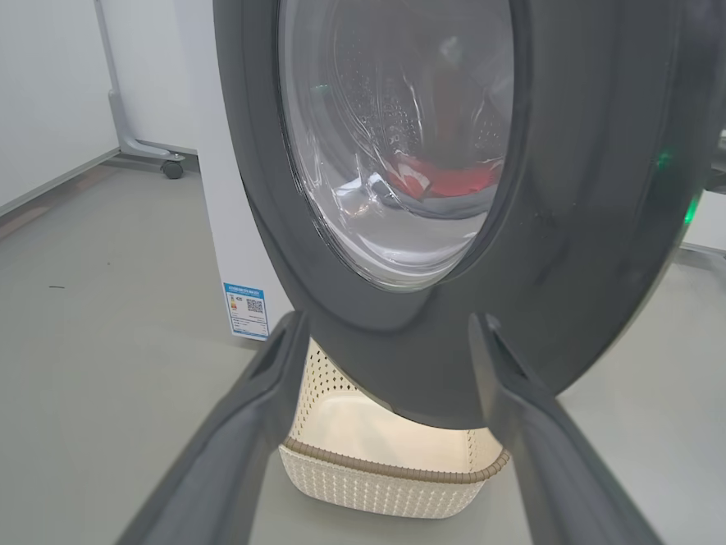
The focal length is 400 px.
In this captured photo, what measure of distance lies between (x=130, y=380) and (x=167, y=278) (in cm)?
27.8

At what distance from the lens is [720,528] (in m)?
0.492

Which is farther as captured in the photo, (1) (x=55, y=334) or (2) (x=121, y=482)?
(1) (x=55, y=334)

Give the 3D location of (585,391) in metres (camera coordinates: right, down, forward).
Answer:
(0.401, 0.217, 0.687)

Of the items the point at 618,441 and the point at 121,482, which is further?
the point at 618,441

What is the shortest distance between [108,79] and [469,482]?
1344mm

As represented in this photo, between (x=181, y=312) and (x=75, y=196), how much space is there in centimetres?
64.3

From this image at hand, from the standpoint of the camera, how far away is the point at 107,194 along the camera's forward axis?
46.72 inches

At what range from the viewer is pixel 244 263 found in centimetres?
61.4

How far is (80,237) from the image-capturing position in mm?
993

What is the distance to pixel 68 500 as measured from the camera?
0.499 meters

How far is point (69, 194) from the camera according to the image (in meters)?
1.176

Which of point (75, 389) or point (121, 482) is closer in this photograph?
point (121, 482)

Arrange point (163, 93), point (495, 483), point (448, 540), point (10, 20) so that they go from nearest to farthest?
point (448, 540)
point (495, 483)
point (10, 20)
point (163, 93)

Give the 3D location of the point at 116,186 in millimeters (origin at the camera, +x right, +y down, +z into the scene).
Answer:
(-719, -248, 1225)

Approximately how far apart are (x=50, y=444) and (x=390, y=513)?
0.471 metres

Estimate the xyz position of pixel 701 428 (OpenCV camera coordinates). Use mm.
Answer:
(590, 273, 632)

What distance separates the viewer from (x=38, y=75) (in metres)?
0.954

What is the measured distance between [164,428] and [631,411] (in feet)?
2.494

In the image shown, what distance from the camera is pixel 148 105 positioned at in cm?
120.0

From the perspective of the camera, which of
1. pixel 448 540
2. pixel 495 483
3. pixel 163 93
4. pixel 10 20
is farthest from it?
pixel 163 93

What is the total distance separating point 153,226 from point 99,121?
387 millimetres

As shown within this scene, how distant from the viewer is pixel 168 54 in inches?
43.25
